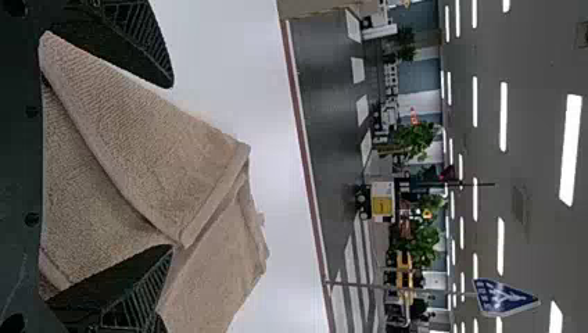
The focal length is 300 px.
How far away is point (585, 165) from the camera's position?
3035 mm

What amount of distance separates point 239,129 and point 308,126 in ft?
9.774

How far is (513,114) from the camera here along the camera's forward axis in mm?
5012

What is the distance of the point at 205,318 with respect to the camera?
11.59 inches

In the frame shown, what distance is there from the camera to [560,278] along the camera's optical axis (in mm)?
3698

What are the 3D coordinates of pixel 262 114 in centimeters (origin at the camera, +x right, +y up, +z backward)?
(-4.6, 7.5, -44.7)

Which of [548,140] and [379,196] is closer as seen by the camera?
[548,140]

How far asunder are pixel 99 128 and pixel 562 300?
520.1cm

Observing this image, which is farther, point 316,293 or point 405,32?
point 405,32

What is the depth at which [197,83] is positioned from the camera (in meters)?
0.313

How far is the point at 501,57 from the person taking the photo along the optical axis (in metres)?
5.487

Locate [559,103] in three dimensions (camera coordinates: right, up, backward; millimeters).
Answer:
(3129, 729, -3506)

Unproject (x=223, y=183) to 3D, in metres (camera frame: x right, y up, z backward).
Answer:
(-0.068, -0.018, -0.292)

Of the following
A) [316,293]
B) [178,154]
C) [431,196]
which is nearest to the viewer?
[178,154]

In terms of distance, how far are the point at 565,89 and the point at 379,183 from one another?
9.937ft

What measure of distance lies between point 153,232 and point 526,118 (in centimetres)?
565.4

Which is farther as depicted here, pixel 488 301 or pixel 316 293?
pixel 488 301

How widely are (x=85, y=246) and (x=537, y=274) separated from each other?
18.994ft

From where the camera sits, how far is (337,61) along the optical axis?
5.009 metres

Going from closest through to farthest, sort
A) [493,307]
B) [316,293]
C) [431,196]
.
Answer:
1. [316,293]
2. [493,307]
3. [431,196]

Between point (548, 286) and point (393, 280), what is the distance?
4.398 meters

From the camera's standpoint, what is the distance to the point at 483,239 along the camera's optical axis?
7.432 metres

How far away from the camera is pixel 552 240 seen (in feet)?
12.706
